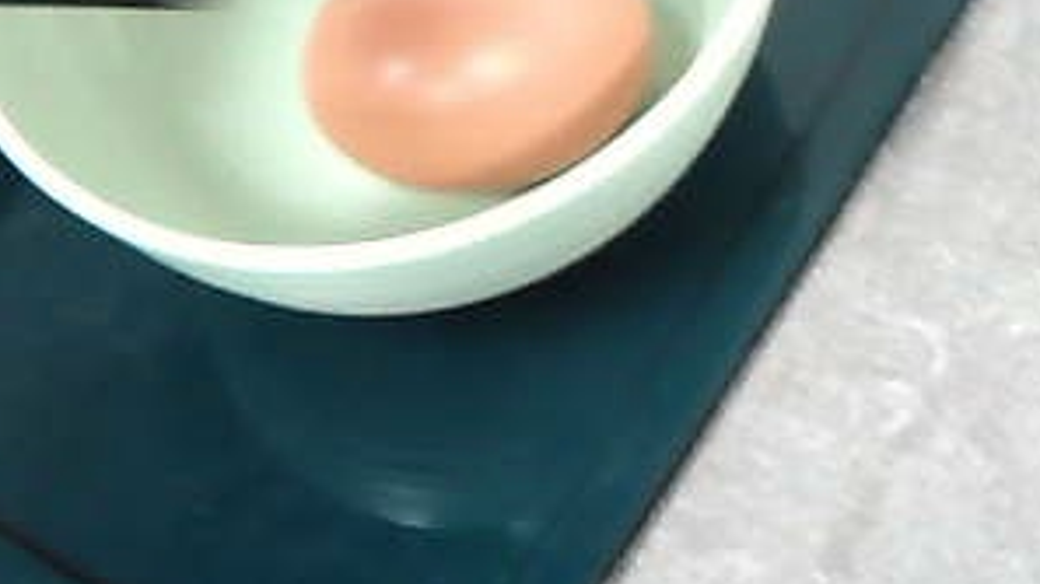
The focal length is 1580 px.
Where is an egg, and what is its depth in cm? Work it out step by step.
Location: (477, 61)
Endpoints: (306, 55), (649, 55)
Size in pixels = 649 − 306 = 343 px
Actual size ≈ 5.5 cm
Distance from the camera = focal length × actual size ÷ size in pixels = 1580 × 5.5 ÷ 343 = 25.3 cm
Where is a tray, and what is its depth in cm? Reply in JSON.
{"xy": [320, 540], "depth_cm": 26.7}
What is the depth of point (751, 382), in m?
0.273
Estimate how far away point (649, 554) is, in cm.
26.4
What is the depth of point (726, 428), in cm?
27.0
